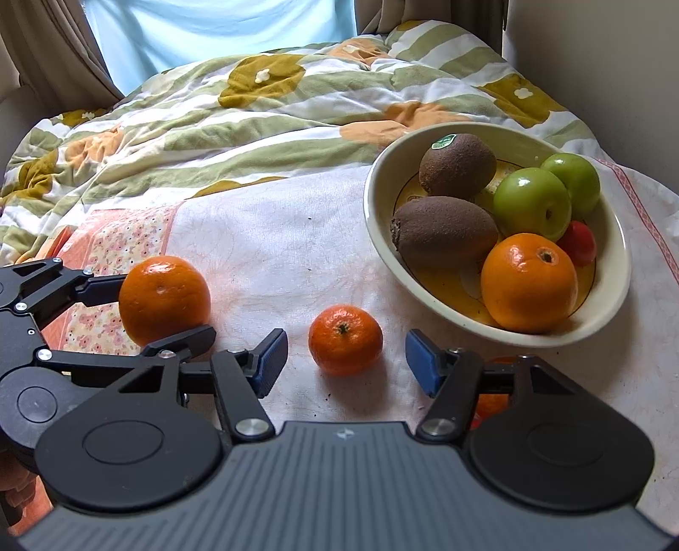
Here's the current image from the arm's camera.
> From this vantage point, how far off is the small red fruit at 582,244, in cm? Use a full sentence.
From the viewpoint of this photo, the small red fruit at 582,244 is 16.9 centimetres away.
> Depth reading at the small mandarin at 345,339, in cm? Use a full sentence.
The small mandarin at 345,339 is at a depth of 15.2 centimetres.
> Can you see whether the patterned quilt at 255,115 or the spot at pixel 155,88 is farther from the camera? Use a full sentence.
Given the patterned quilt at 255,115 and the spot at pixel 155,88, the farther one from the lens is the spot at pixel 155,88.
> So how far away from us is the spot at pixel 375,169 in this picture, in cm? Use a full sentence.
The distance from the camera to the spot at pixel 375,169 comes out to 21.4 centimetres.
> what is distance of the spot at pixel 360,81 to the camera
Report lengths in cm. Use a full sentence.
Relative to the camera, the spot at pixel 360,81 sits at a depth of 65.5 centimetres.
